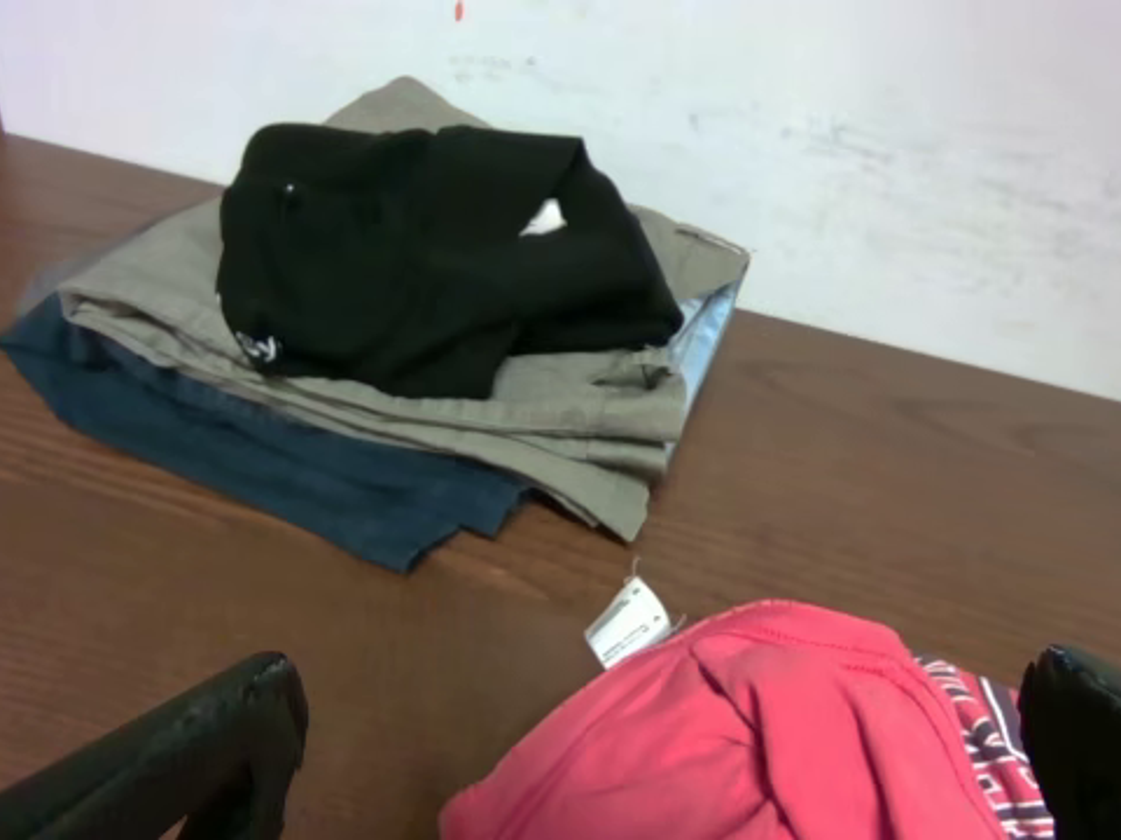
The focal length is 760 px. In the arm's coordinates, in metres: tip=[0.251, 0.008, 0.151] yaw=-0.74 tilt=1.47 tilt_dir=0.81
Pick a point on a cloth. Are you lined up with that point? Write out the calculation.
Cloth: at (384, 500)
Going straight down, the gripper lands: below the image
Gap right in the image ≈ -0.088 m
Gap up in the image ≈ 0.194 m
Image right, in the arm's axes = (cos(yaw), sin(yaw)) = (cos(-0.74), sin(-0.74)) = (0.738, -0.674)
Image up, in the arm's axes = (-sin(yaw), cos(yaw)) = (0.674, 0.738)
Move = gap right × image right + gap up × image up = -0.088 × (0.738, -0.674) + 0.194 × (0.674, 0.738) = (0.066, 0.202) m
New position = tip + move = (0.251, 0.008) + (0.066, 0.202) = (0.317, 0.210) m
Distance to move = √(0.066² + 0.202²) = 0.213 m
Lined up (within 0.02 m)? 0.213 ≥ 0.02, so no
